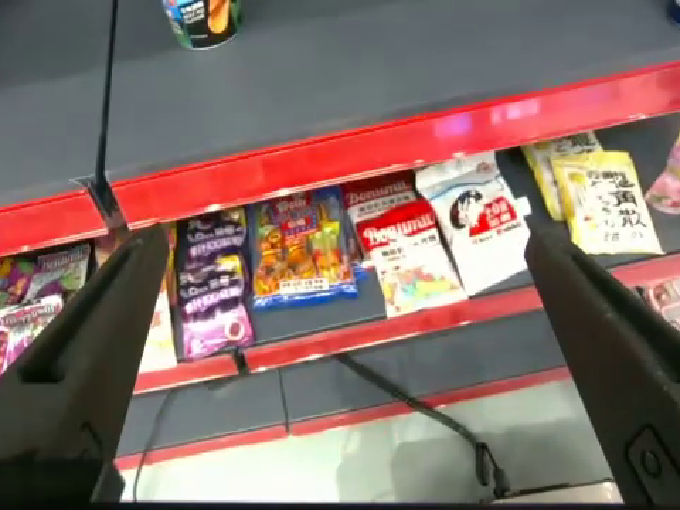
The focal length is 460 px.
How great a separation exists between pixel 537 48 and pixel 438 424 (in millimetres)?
915

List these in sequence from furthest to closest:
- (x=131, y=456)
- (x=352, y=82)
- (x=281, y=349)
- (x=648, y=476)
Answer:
(x=131, y=456)
(x=281, y=349)
(x=352, y=82)
(x=648, y=476)

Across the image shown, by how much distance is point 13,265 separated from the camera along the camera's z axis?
789mm

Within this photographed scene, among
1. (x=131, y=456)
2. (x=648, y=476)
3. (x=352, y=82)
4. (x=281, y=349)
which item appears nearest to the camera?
(x=648, y=476)

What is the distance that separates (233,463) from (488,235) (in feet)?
2.558

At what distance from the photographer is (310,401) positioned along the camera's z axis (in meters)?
1.036

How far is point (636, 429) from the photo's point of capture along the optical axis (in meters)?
0.089

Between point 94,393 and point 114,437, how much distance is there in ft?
0.047

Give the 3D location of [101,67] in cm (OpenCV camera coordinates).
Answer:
(-22.1, -17.4, 42.3)

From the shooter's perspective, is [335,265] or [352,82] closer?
[352,82]

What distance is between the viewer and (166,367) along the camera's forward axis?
699mm

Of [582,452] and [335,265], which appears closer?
[335,265]

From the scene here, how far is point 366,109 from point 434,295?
1.359ft

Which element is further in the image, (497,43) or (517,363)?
(517,363)

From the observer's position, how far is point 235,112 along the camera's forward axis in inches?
14.63

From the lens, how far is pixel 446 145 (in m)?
0.366

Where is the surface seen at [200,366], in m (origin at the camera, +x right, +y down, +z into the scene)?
(-0.215, 0.172, 0.704)

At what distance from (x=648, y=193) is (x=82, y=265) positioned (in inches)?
37.13

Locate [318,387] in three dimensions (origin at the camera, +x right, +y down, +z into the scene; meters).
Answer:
(-0.050, 0.301, 1.047)

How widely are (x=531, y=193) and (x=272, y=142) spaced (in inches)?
22.96

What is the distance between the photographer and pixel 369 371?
1.051m

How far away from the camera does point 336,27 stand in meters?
0.414

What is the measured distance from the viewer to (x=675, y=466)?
0.079 meters
